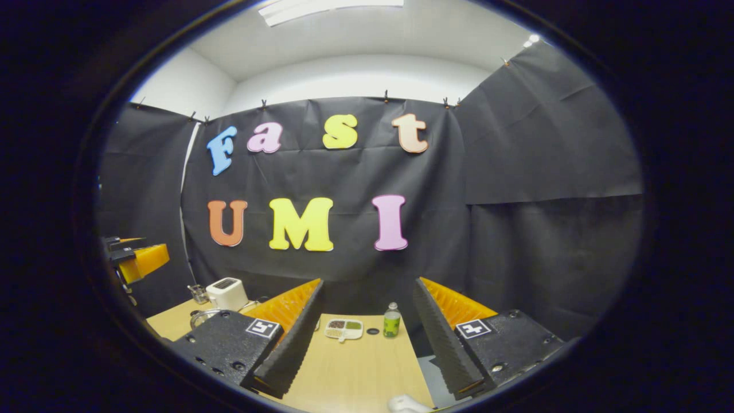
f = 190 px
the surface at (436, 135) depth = 96.1 cm
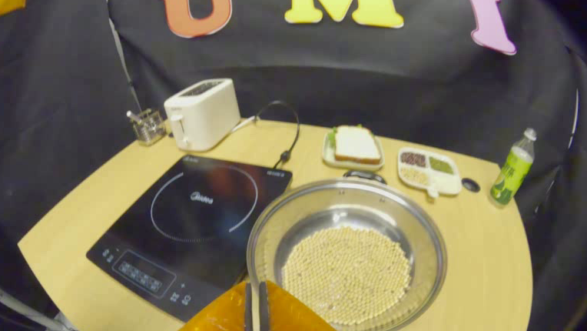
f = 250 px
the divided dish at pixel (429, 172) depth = 52.2 cm
